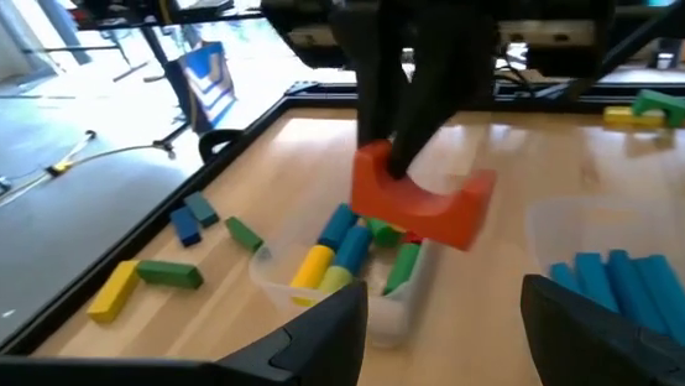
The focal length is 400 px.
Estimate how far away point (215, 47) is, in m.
2.876
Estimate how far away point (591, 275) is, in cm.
36.1
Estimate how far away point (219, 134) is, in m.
0.673
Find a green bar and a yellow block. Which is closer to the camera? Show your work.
Green bar: pixel (398, 277), depth ≈ 37.7 cm
Yellow block: pixel (104, 308), depth ≈ 42.3 cm
Depths: 37.7 < 42.3
Answer: green bar
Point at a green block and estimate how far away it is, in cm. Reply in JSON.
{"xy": [160, 272], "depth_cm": 44.7}
